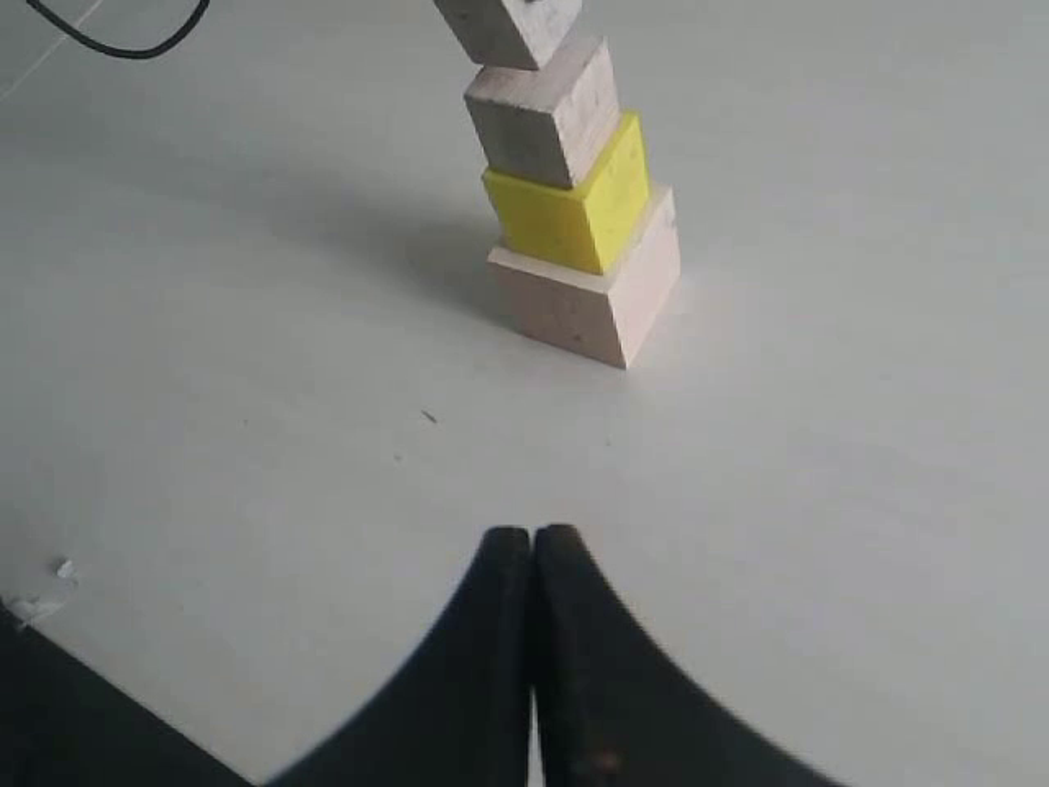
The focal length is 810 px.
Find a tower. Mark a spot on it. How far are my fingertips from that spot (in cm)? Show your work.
Where the fingertips would meet: pixel (532, 586), depth ≈ 12.0 cm
Tower: pixel (577, 212), depth ≈ 39.3 cm
Ahead = object depth − fingertip depth = 39.3 − 12.0 = 27.3 cm
Right of the fingertips ≈ 2.6 cm
Down from the fingertips ≈ -10.6 cm
Total distance = √(ahead² + right² + down²) = √(27.3² + 2.6² + (-10.6)²) = 29.4 cm
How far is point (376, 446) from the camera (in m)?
0.51
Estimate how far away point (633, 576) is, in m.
0.43
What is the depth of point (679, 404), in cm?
47.3
